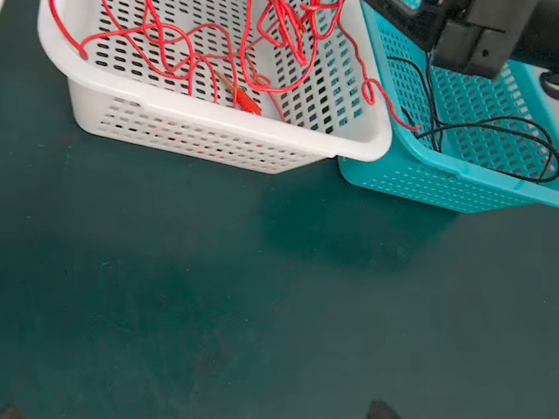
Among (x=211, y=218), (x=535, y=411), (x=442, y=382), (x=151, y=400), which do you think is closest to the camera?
(x=151, y=400)

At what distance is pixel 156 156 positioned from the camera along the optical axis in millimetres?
342

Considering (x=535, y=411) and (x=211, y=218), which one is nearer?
(x=211, y=218)

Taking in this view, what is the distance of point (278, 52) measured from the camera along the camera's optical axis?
1.487 ft

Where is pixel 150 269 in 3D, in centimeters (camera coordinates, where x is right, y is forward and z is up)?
(-9.6, 30.1, -4.1)

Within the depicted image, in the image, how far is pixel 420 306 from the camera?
45.0 cm

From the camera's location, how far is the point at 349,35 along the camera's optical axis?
386 millimetres

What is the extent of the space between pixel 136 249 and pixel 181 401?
0.10m

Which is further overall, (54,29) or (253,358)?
(253,358)

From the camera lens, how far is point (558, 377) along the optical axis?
1.724ft

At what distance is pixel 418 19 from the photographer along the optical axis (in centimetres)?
22.6

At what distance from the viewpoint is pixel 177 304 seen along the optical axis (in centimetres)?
30.3

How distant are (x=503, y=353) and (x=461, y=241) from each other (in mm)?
114

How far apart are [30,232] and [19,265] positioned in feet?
0.07

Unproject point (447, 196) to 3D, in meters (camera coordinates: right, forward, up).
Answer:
(0.168, 0.487, 0.014)

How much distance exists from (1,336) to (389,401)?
304mm

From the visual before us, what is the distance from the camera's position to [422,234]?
498mm

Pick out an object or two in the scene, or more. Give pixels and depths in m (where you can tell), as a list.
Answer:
- black cable (512, 131)
- teal basket (464, 201): 0.500 m
